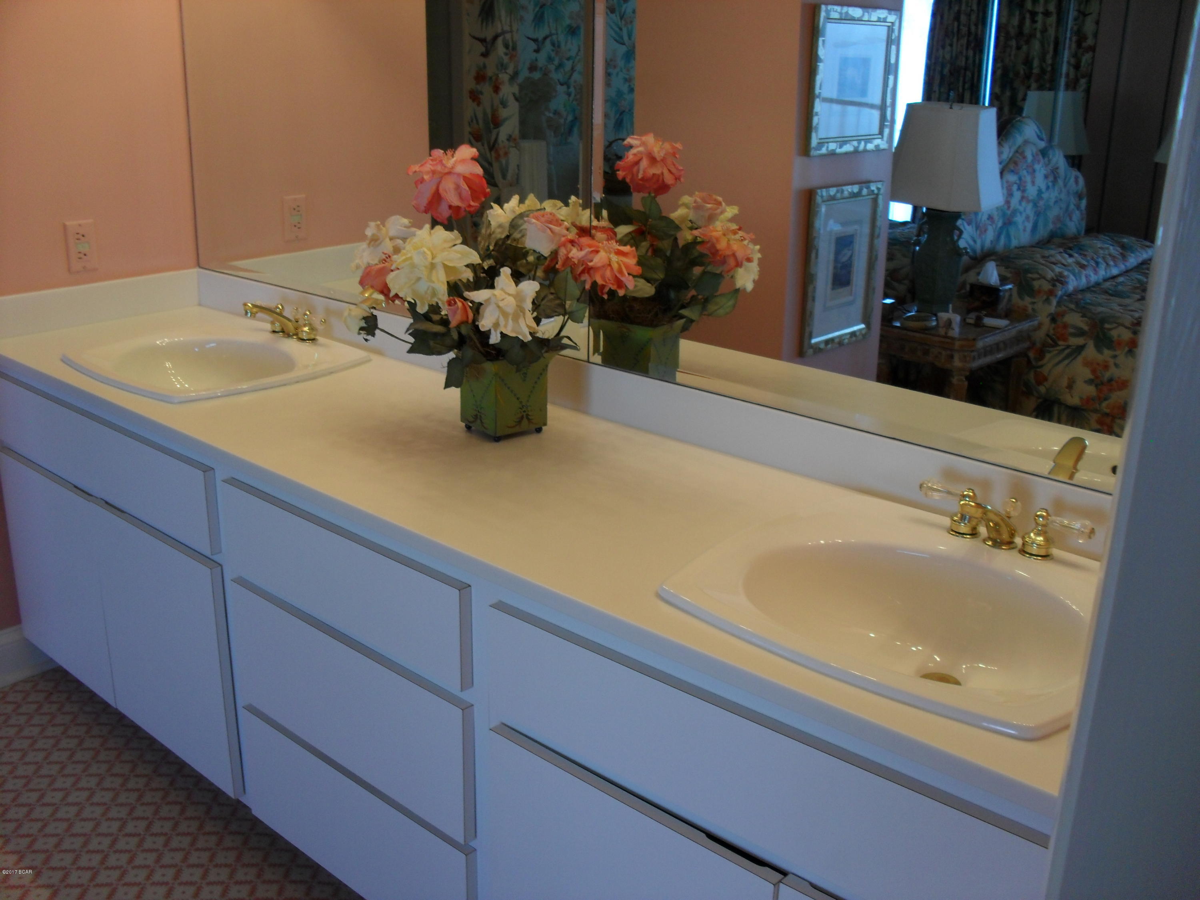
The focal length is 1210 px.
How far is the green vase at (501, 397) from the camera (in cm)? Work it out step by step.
Endpoints: (460, 397), (547, 397)
Real size ≈ 14.2 cm
Size in the image = 547 − 460 = 87 px
Distance = focal length × real size / size in the image = 1210 × 14.2 / 87 = 197.5 cm
